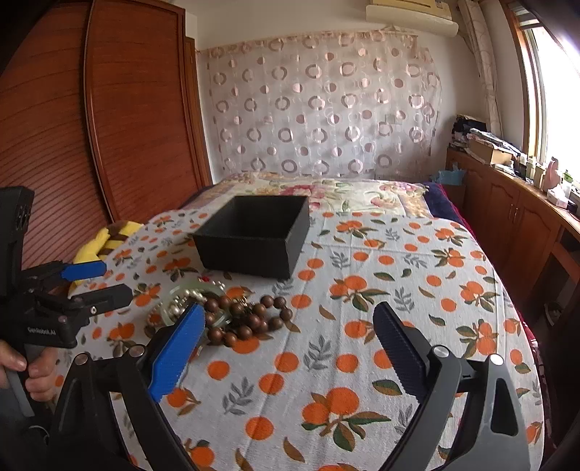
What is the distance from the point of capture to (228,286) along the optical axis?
0.873 feet

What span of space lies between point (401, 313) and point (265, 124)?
7.202ft

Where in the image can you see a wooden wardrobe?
(109, 127)

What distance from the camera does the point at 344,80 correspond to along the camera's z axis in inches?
61.72

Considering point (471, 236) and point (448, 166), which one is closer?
point (471, 236)

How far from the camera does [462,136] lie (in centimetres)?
138.1

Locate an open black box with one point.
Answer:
(254, 236)

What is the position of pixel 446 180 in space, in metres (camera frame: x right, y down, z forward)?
(1.275, -0.518, 1.425)

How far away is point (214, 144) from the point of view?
2171 mm

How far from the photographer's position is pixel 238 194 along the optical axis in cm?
127.2

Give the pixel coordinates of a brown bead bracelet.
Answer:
[250,319]

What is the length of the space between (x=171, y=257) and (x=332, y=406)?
31.7cm

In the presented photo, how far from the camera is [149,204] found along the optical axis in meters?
0.98

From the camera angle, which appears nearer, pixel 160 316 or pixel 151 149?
pixel 160 316

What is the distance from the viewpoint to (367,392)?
0.467 ft

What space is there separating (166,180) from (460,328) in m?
1.34

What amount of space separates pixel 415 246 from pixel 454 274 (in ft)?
0.25

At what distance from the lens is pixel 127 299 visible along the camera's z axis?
0.458 ft

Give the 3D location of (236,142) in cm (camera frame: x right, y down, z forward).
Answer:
(-54.9, -106.9, 212.4)

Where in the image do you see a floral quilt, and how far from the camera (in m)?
[326, 192], 1.224 m

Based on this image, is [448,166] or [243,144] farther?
[243,144]
